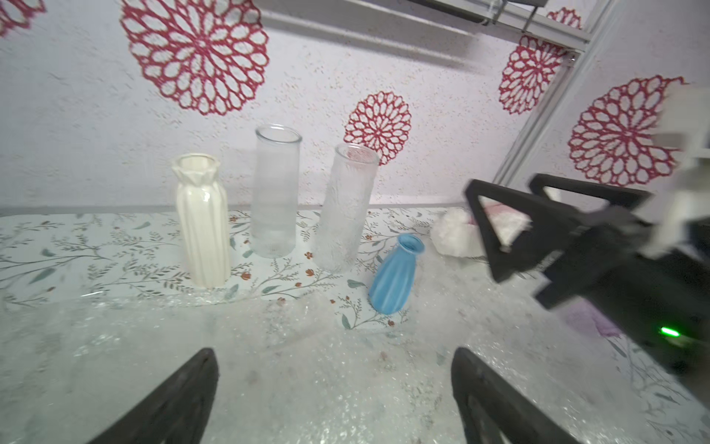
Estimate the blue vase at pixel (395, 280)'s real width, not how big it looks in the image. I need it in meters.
Roughly 0.052 meters.
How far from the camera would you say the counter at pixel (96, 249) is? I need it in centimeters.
The counter at pixel (96, 249) sits about 38.1 centimeters away.
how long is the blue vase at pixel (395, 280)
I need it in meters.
Around 0.126 meters, longest side.
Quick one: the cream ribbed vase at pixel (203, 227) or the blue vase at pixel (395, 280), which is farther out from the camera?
The blue vase is further away.
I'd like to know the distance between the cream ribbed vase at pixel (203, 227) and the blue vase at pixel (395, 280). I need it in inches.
Estimated: 10.3 inches.
